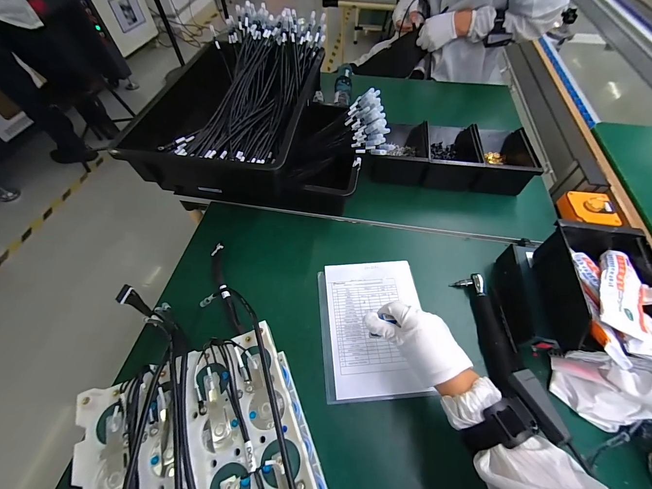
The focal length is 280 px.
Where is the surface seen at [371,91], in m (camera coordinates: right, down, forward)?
(0.090, -0.300, 0.540)

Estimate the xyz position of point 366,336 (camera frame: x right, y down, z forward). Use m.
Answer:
(0.063, 0.143, 0.431)

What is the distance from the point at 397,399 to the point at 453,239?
11.64 inches

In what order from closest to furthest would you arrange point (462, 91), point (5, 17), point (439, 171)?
point (439, 171)
point (462, 91)
point (5, 17)

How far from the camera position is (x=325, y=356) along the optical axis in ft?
1.369

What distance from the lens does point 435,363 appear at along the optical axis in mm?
323

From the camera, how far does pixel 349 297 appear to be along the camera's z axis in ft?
1.529

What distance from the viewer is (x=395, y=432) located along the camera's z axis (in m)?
0.365

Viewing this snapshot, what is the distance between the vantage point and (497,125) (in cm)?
86.2

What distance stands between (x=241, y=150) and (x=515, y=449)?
579 mm

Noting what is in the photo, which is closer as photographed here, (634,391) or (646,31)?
(634,391)

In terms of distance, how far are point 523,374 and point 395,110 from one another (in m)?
1.000

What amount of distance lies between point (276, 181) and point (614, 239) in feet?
1.649

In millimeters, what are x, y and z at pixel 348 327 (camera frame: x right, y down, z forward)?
(37, 131, 440)

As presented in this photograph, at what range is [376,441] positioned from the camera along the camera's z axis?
363 mm

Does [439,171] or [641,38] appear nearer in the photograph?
[439,171]

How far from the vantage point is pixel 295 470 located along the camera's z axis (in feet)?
0.759

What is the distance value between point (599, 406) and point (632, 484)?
0.082 metres

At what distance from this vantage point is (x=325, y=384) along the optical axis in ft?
1.300

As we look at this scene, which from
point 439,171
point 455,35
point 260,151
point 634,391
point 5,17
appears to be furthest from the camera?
point 5,17

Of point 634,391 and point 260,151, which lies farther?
point 260,151

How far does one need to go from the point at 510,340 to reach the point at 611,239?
0.658 ft

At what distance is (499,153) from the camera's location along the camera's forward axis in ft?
2.143
